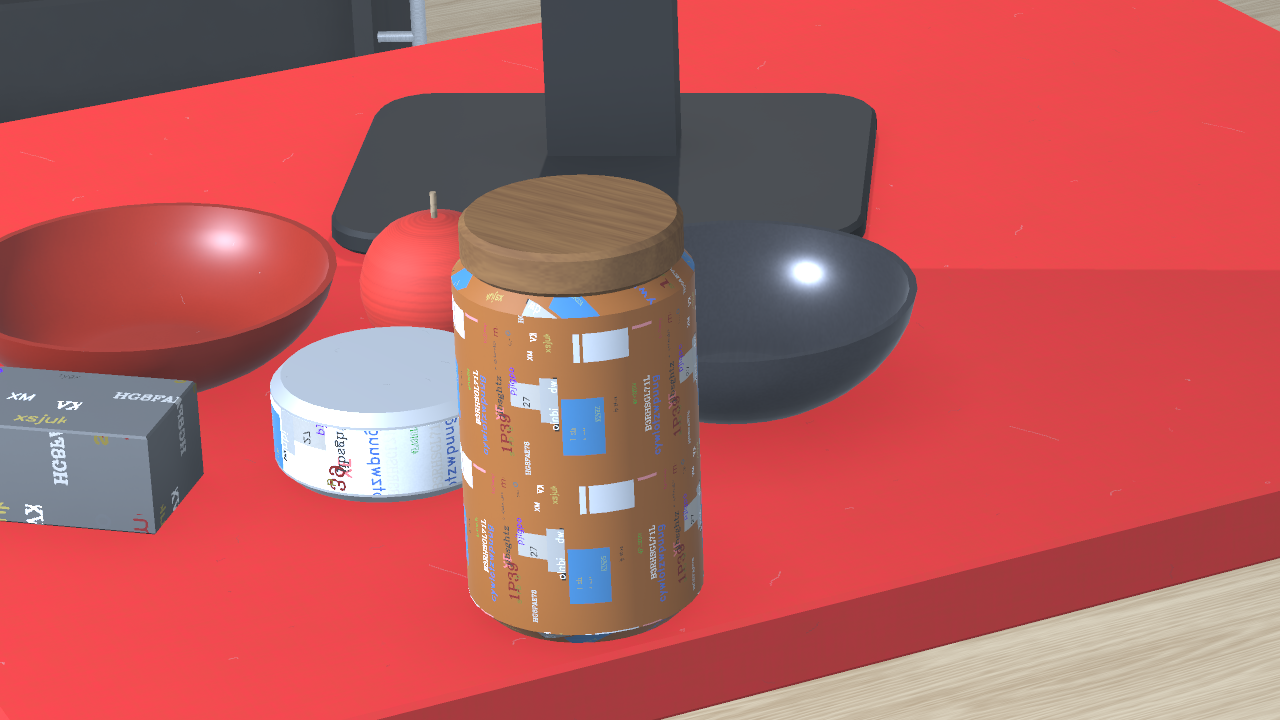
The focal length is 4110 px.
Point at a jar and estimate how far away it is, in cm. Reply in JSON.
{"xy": [578, 407], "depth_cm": 131.7}
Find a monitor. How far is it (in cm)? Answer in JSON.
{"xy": [617, 133], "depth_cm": 173.6}
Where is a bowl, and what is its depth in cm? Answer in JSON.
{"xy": [160, 291], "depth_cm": 162.1}
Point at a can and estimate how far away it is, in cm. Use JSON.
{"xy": [370, 415], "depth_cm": 144.7}
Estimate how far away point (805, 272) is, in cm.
157.6
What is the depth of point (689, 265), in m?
1.337
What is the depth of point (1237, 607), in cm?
302.4
